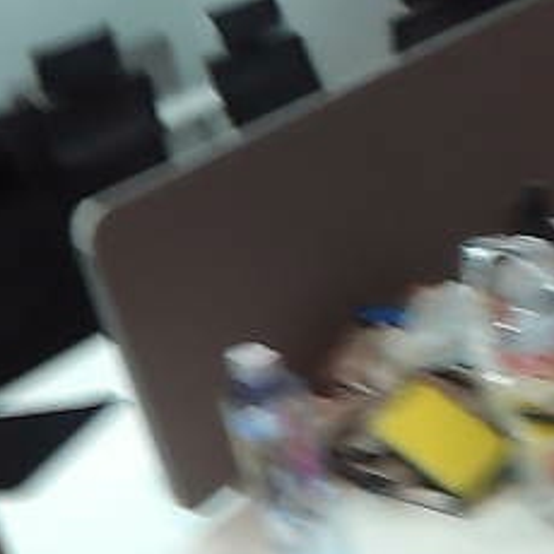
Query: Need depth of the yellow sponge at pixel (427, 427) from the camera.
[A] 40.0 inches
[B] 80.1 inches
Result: A
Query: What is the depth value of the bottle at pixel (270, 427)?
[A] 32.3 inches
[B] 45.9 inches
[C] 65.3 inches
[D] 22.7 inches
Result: A
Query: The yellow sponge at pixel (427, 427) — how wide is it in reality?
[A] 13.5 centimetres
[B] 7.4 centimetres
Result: B
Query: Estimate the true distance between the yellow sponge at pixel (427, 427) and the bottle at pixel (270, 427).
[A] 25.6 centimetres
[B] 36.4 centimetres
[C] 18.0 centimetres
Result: A
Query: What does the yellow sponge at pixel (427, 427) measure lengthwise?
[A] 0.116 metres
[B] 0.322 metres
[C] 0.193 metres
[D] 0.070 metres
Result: A
